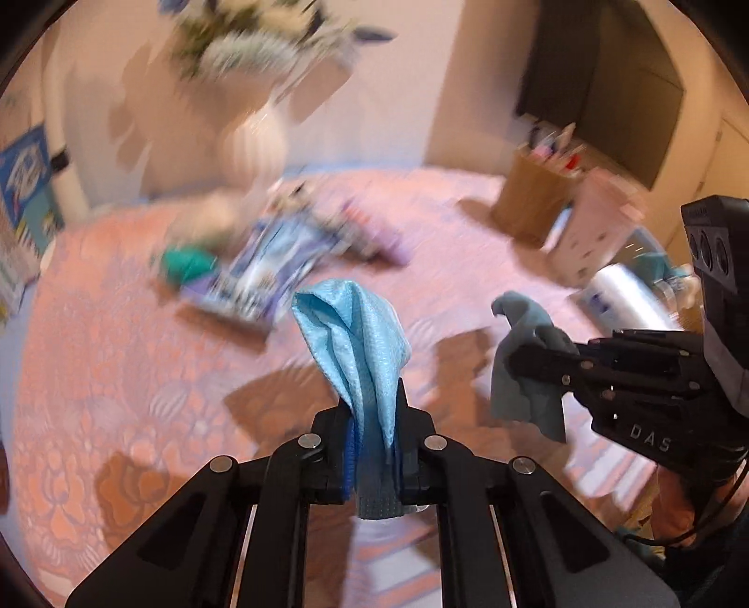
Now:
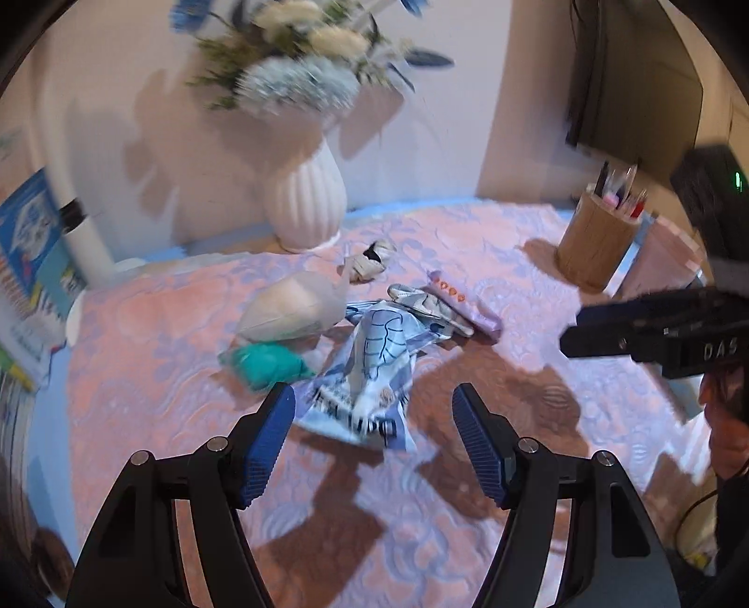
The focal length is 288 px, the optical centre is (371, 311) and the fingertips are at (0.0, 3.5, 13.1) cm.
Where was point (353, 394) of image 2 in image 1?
[240, 277]
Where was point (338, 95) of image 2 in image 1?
[277, 63]
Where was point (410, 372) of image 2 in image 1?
[297, 268]
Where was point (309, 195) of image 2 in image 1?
[251, 147]
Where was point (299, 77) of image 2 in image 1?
[247, 49]
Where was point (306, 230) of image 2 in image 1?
[246, 176]
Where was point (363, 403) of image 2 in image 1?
[245, 282]
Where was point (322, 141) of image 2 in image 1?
[269, 104]
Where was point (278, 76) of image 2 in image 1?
[230, 48]
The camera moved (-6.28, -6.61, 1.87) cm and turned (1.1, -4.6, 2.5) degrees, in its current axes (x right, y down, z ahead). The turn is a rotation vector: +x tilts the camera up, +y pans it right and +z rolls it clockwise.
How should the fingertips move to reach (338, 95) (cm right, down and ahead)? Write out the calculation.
Same point in image 1: (277, 63)
Lens distortion: too large to triangulate
Estimated depth: about 18.7 cm
Right of the camera: about -2.7 cm
Down from the camera: about -17.8 cm
From the fingertips = (right, down, depth) - fingertips = (-2.7, -17.8, 18.7) - (0.0, 3.5, 13.1) = (-2.7, -21.3, 5.6) cm
Between the fingers? no
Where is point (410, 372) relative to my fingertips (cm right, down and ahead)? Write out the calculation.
Same point in image 1: (297, 268)
Lens distortion: small
With the camera's turn undone = (297, 268) rotated by (-1.1, 4.6, -2.5) degrees = (320, 277)
Parallax in y = 277 - 372 = -95 px
Pixels from centre = 277 - 311 = -34 px
Depth = (focal length * move down - pixels from centre * move ahead) / parallax = (288 * (-6.61) - (-34) * 1.87) / (-95) = (-1903.68 - (-63.58)) / (-95) = -1840.1 / (-95) = 19.4 cm
Right of the camera = (x - centre x) * depth / focal length = (410 - 371) * 19.4 / 288 = 2.6 cm
Down from the camera = (y - centre y) * depth / focal length = (372 - 311) * 19.4 / 288 = 4.1 cm
From the fingertips = (right, down, depth) - fingertips = (2.6, 4.1, 19.4) - (0.0, 3.5, 13.1) = (2.6, 0.6, 6.3) cm
Between the fingers? no
